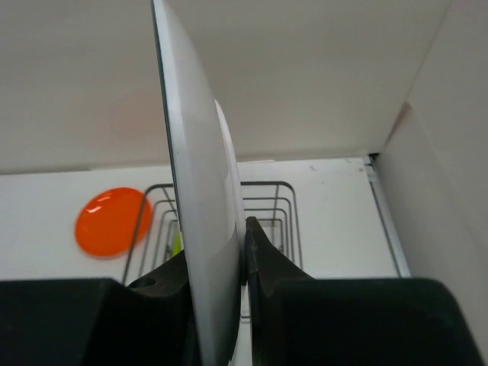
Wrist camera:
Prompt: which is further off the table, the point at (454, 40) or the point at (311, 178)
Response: point at (454, 40)

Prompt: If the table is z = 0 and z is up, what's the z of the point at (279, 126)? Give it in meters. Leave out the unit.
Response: 0.09

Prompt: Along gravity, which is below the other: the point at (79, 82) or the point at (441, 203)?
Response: point at (441, 203)

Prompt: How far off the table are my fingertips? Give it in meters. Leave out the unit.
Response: 0.38

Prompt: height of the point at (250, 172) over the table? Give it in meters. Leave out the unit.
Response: 0.00

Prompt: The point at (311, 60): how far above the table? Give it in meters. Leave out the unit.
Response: 0.24

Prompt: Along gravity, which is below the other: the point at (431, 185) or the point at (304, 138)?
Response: point at (304, 138)

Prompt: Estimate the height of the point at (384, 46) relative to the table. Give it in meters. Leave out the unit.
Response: 0.25

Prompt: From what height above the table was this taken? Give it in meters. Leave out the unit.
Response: 0.52

